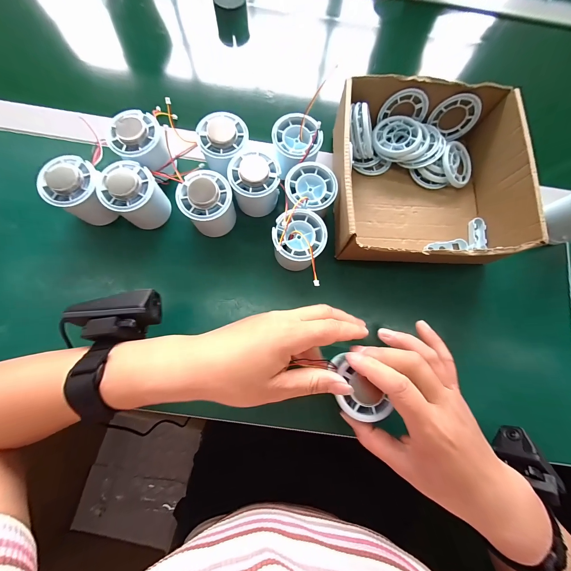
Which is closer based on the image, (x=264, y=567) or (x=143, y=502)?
(x=264, y=567)

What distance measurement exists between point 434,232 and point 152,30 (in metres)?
1.152

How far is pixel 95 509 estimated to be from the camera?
2.668ft

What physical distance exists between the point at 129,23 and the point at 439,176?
1.138m

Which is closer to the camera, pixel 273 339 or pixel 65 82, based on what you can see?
pixel 273 339

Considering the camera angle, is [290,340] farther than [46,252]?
No

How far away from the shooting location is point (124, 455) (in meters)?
0.818

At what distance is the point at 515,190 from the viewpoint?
26.8 cm

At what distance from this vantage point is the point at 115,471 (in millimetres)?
829

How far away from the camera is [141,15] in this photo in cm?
81.0

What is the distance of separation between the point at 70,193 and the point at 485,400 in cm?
63.0

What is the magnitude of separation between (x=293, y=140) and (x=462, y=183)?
219mm

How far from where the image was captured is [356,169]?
12.33 inches

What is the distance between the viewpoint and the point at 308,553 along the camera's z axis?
19.4 cm

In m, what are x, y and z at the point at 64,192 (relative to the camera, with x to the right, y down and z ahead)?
(-0.218, -0.091, 0.244)

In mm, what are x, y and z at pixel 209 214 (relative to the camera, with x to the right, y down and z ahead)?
(-77, -72, 251)

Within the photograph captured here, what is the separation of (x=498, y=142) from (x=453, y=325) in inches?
11.58

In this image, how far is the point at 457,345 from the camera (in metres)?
0.449

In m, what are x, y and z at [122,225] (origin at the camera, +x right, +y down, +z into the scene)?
(-0.194, -0.071, 0.296)

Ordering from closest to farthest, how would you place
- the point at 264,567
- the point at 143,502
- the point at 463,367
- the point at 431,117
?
the point at 264,567 → the point at 431,117 → the point at 463,367 → the point at 143,502

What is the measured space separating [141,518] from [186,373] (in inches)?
41.73

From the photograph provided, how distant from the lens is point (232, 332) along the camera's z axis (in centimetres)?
20.1

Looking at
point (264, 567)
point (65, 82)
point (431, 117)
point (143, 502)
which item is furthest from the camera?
point (65, 82)
